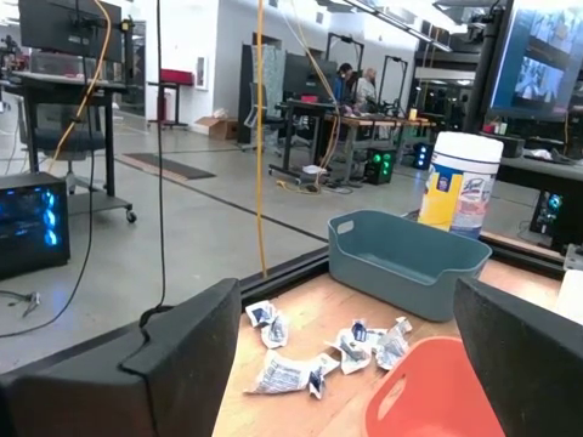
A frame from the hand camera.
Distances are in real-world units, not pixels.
**Question:** Please estimate how far the spot at (380, 120) lies from the spot at (197, 85).
**Answer:** 2.67 meters

**Question:** I want to know how far the spot at (143, 171) is from the camera.
**Answer:** 4.06 meters

**Question:** how far away is the spot at (184, 219) from the spot at (335, 112)
**Answer:** 2.00 meters

**Question:** What is the distance between the camera and the spot at (335, 112)?
**Answer:** 4.06 meters

**Question:** From the camera, how far is the spot at (380, 120)?
**Answer:** 4.12 meters

